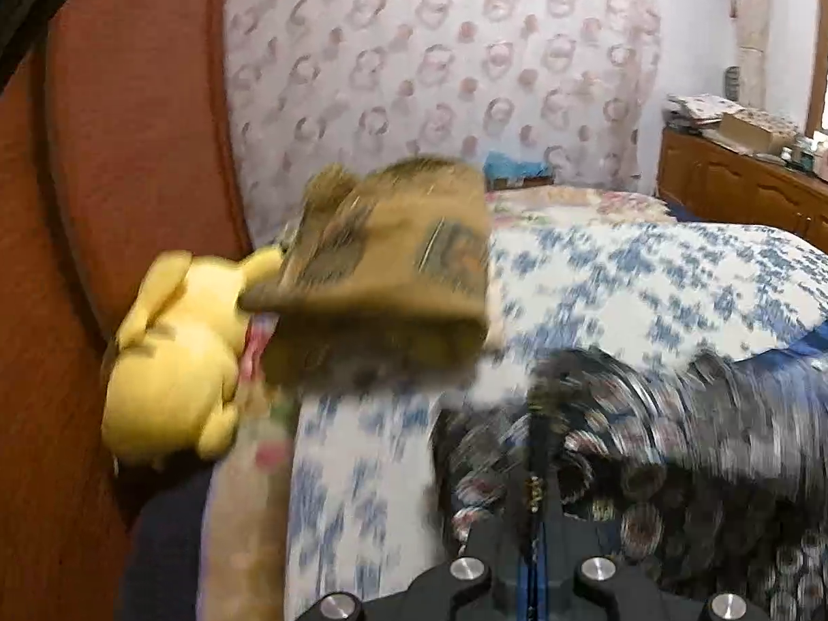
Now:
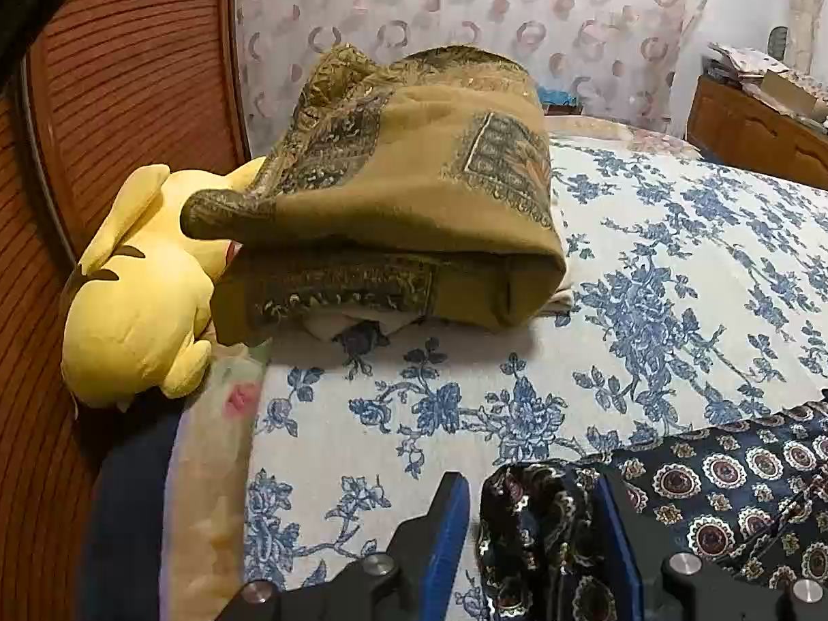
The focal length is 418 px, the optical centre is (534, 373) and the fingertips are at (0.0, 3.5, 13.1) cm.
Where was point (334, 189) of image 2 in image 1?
[340, 284]
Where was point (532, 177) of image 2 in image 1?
[470, 265]
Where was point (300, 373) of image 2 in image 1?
[327, 399]
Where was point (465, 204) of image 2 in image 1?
[424, 289]
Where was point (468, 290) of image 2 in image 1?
[430, 343]
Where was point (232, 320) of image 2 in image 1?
[279, 367]
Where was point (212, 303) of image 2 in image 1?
[262, 360]
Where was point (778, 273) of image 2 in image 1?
[683, 306]
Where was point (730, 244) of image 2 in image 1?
[642, 289]
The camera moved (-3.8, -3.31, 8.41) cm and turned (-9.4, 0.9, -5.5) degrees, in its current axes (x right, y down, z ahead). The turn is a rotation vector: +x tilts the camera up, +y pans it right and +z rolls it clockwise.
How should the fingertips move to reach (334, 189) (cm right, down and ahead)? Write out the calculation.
Match in image 1: (340, 284)
Lens distortion: too large to triangulate
Estimated depth ≈ 14.3 cm
Right of the camera ≈ -8.1 cm
Down from the camera ≈ -7.5 cm
From the fingertips = (right, down, depth) - fingertips = (-8.1, -7.5, 14.3) - (0.0, 3.5, 13.1) = (-8.1, -11.0, 1.2) cm
Would the fingertips close on that exact spot? no
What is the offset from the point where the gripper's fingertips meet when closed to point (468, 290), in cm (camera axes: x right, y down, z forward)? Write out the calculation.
Match in image 1: (430, 343)
Lens distortion: small
With the camera's turn undone = (430, 343) rotated by (9.4, -0.9, 5.5) degrees = (427, 262)
Shift in x = 427 - 468 = -41 px
Pixels from centre = 427 - 534 = -107 px
Depth = (focal length · move right - pixels from centre · move ahead) / shift = (418 · (-3.8) - (-107) · 8.41) / (-41) = (-1588.4 - (-899.87)) / (-41) = -688.53 / (-41) = 16.8 cm
Right of the camera = (x - centre x) · depth / focal length = (468 - 534) · 16.8 / 418 = -2.7 cm
Down from the camera = (y - centre y) · depth / focal length = (290 - 373) · 16.8 / 418 = -3.3 cm
From the fingertips = (right, down, depth) - fingertips = (-2.7, -3.3, 16.8) - (0.0, 3.5, 13.1) = (-2.7, -6.8, 3.7) cm
Would the fingertips close on that exact spot? no
